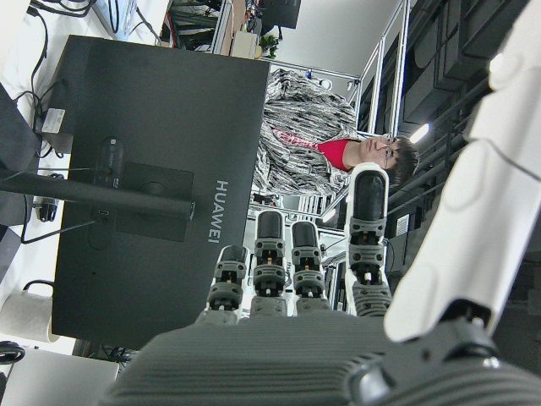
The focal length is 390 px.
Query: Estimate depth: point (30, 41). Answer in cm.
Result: About 67 centimetres
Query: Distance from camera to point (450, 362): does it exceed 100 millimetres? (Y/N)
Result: N
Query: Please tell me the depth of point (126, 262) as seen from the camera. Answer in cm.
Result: About 67 centimetres
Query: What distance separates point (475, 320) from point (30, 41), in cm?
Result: About 81 centimetres
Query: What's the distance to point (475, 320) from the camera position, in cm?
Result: About 8 centimetres
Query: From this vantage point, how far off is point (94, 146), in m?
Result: About 0.67 metres
